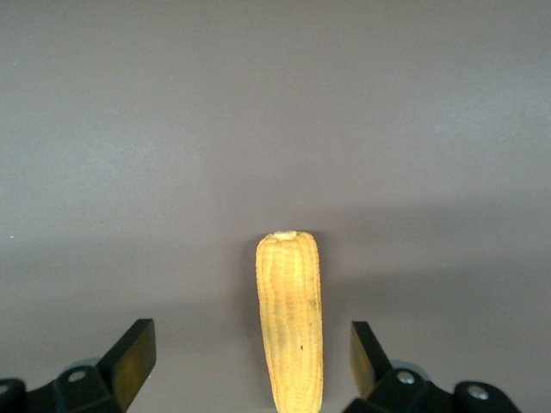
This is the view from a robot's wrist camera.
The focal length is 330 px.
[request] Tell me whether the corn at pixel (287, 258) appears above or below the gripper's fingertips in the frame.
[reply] above
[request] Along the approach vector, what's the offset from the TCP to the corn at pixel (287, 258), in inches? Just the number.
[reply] 3.1
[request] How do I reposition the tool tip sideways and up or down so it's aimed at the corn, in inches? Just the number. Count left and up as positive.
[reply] -0.7, 0.6
